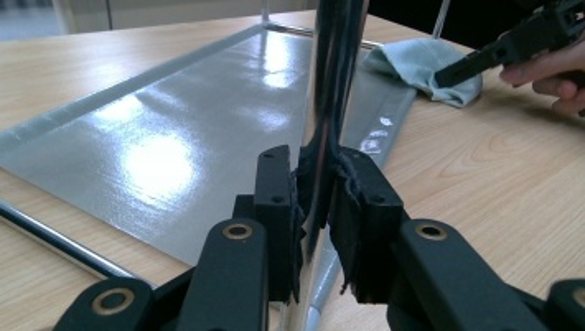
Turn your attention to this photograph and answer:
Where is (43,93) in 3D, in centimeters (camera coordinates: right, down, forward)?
(-24.3, -7.1, 33.6)

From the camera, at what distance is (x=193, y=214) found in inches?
8.79

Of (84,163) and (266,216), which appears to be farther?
(84,163)

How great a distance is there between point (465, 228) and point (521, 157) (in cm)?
12.7

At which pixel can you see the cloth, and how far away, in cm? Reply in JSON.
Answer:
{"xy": [419, 60], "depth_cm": 44.0}

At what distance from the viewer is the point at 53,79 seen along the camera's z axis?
360 mm

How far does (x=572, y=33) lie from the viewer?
1.064ft

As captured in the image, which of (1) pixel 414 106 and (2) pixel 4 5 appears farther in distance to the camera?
(2) pixel 4 5

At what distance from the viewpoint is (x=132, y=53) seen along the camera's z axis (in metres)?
0.439

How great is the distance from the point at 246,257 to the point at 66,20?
177.7 centimetres

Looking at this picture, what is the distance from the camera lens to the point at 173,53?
17.77 inches

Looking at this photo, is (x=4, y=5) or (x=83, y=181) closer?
(x=83, y=181)

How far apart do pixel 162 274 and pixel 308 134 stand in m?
0.137

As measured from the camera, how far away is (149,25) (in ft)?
5.072

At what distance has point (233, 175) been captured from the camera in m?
0.259

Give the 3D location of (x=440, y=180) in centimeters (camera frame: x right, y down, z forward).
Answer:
(11.3, 1.1, 27.9)

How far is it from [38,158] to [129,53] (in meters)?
0.230

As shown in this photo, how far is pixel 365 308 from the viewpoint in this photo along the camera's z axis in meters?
0.182
